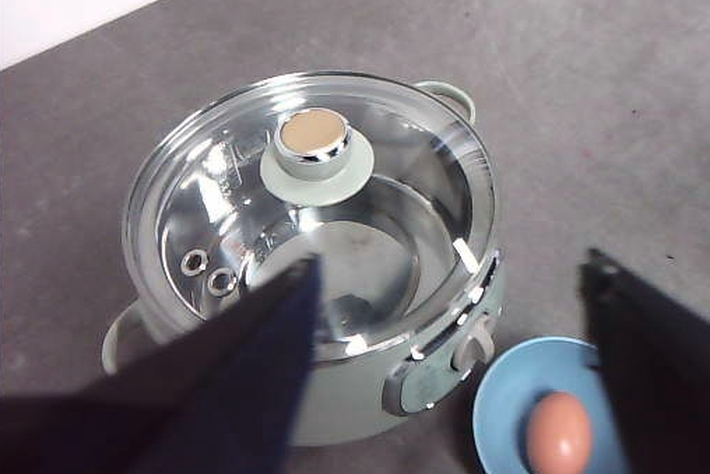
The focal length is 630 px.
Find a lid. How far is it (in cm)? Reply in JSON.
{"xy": [350, 169], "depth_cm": 39.7}
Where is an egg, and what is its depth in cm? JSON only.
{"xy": [558, 435], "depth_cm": 9.6}
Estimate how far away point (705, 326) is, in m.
0.084
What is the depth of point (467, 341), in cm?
39.1
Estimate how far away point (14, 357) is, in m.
0.492
